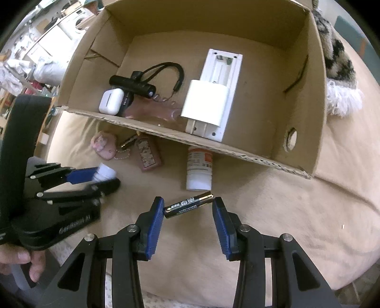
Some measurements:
[request] Which of these two is further from the camera: the white earbud case at x=111, y=101, the battery at x=189, y=205?
A. the white earbud case B. the battery
[reply] A. the white earbud case
[request] The white charger at x=205, y=103 closer than pixel x=255, y=93?
A. No B. Yes
[reply] B. Yes
[request] how far away is the battery at x=189, y=205 from pixel x=255, y=93
A. 0.314 m B. 0.156 m
[reply] B. 0.156 m
[request] Estimate the camera's range to the orange label at x=199, y=169.
A. 0.106 m B. 0.149 m
[reply] B. 0.149 m
[request] What is the depth value of pixel x=197, y=81?
A. 0.353 m B. 0.215 m C. 0.131 m D. 0.080 m
[reply] C. 0.131 m
